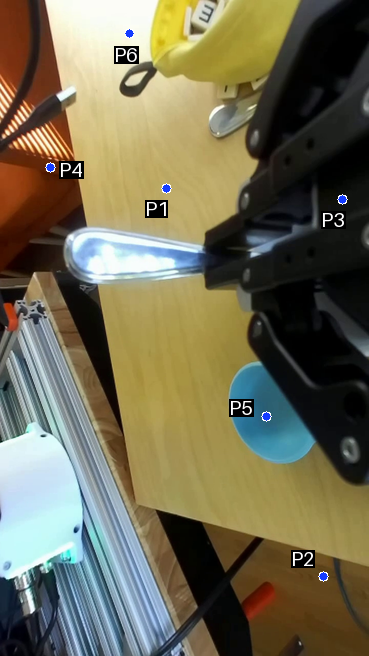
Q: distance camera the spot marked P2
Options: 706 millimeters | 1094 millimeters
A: 1094 millimeters
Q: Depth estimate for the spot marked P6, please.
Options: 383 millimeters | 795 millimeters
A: 383 millimeters
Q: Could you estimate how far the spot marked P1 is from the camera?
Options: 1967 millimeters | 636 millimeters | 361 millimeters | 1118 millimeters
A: 361 millimeters
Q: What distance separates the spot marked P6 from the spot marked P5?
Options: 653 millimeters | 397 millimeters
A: 397 millimeters
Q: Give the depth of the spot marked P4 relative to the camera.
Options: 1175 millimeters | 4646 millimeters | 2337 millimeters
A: 1175 millimeters
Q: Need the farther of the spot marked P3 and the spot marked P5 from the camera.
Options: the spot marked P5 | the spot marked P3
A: the spot marked P5
